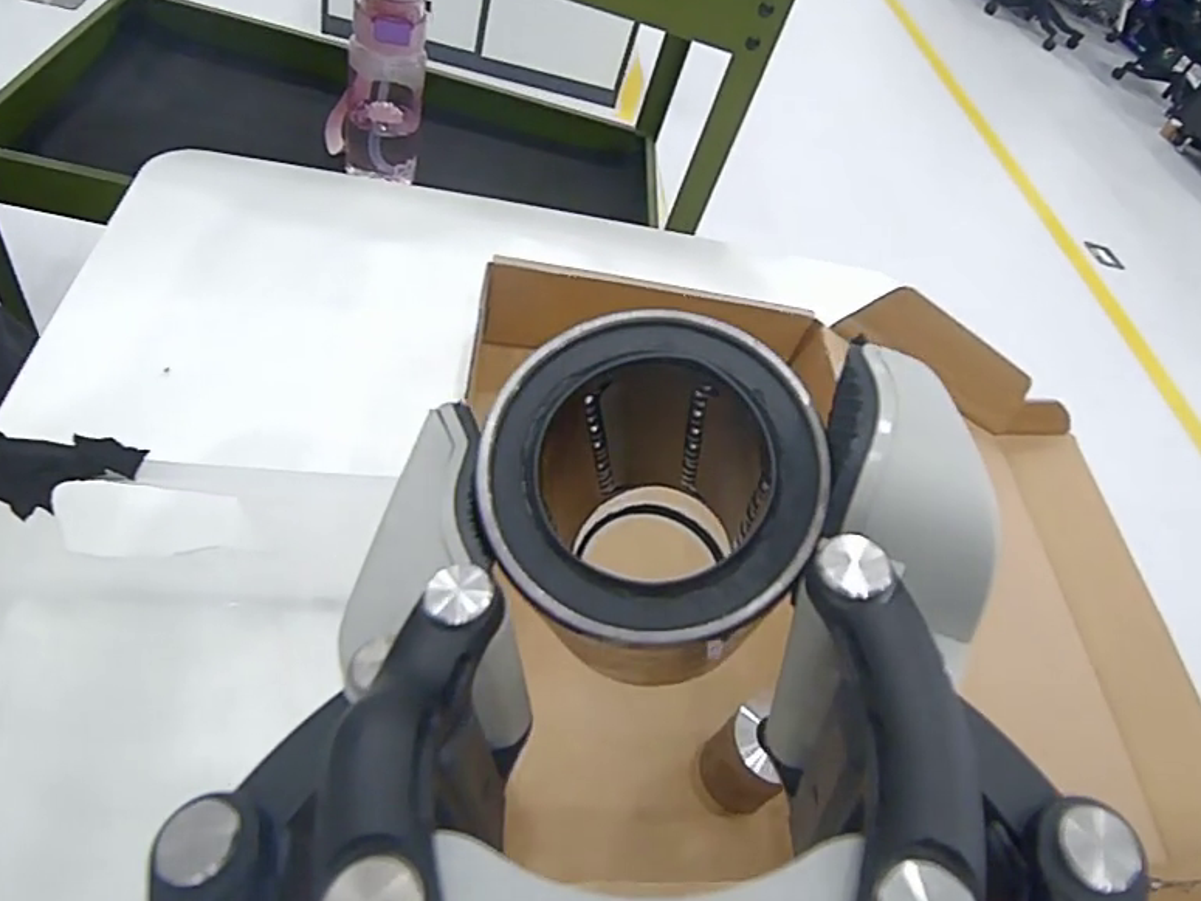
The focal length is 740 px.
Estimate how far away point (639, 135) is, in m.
0.992
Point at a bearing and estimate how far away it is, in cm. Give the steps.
Pixel: (656, 337)
Edges: (525, 601), (785, 363)
Span in pixels = sqrt((785 - 525)**2 + (601 - 363)**2) = 352 px
Real span ~ 5.0 cm
Distance from the camera = focal length * real span / span in pixels = 740 * 5.0 / 352 = 10.5 cm
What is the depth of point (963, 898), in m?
0.057
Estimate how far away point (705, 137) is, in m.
0.636
